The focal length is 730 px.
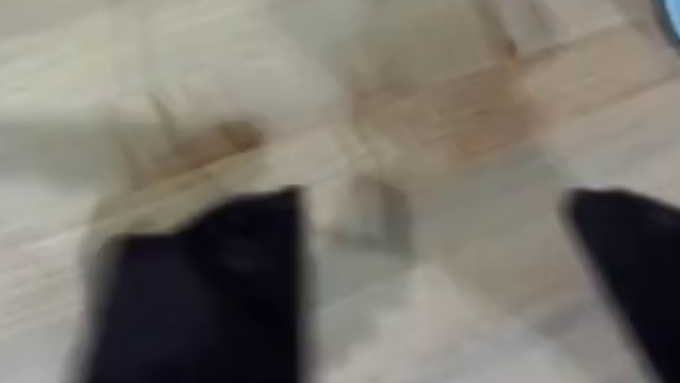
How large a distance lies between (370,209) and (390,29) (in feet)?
0.336

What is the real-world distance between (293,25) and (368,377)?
0.196 meters

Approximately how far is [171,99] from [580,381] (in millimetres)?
286

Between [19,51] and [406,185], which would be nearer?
[19,51]

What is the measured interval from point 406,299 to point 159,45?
0.632ft

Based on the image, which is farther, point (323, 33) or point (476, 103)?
point (476, 103)

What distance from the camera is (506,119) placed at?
0.435 m

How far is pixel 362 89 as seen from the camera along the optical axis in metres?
0.407

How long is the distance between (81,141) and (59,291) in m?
0.075

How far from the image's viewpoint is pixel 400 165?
41.3cm

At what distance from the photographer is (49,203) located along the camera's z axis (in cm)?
35.2

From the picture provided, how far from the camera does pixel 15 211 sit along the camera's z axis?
0.346m

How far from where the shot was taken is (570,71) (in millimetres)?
450

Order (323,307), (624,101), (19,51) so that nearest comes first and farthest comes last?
(19,51), (323,307), (624,101)

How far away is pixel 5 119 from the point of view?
1.132 ft

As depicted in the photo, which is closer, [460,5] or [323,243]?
[323,243]

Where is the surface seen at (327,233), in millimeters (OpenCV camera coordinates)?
(-7, 23, 399)

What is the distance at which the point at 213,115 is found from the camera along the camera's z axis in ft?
1.244

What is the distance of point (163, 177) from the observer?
0.370m

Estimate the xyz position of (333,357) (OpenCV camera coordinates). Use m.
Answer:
(-0.004, 0.089, 0.399)

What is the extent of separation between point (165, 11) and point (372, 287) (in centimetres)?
18.6

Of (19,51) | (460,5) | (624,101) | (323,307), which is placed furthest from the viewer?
(624,101)

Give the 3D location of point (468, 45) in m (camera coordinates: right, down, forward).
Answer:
(0.074, -0.085, 0.428)
